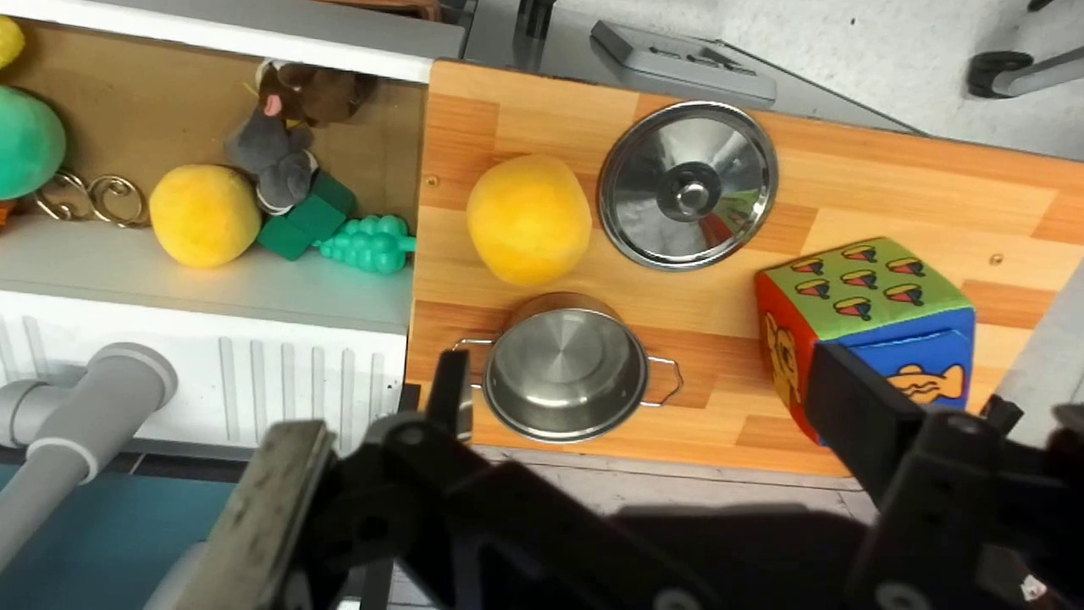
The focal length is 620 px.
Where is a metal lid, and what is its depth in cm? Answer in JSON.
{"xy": [689, 186], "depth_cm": 32.9}
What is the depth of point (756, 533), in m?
0.084
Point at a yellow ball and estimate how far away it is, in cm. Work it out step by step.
Pixel: (205, 215)
Opposite edges: (190, 164), (222, 265)
Apparent span = sqrt((222 - 190)**2 + (265 - 164)**2) = 106 px
Physical span ~ 6.6 cm
Depth = focal length * physical span / apparent span = 620 * 6.6 / 106 = 38.6 cm
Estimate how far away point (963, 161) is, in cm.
33.3
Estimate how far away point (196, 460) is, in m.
0.419
